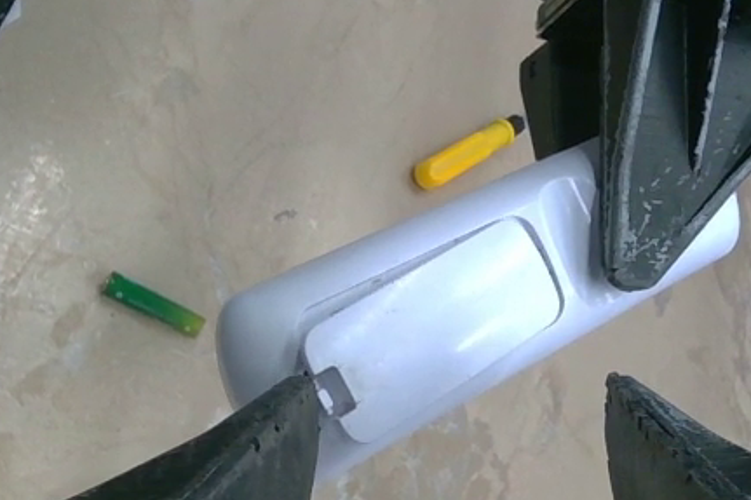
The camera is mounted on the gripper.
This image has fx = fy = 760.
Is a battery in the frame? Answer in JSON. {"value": true}
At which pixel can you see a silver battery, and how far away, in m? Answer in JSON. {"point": null, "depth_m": null}
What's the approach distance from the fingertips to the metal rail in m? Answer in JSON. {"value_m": null}
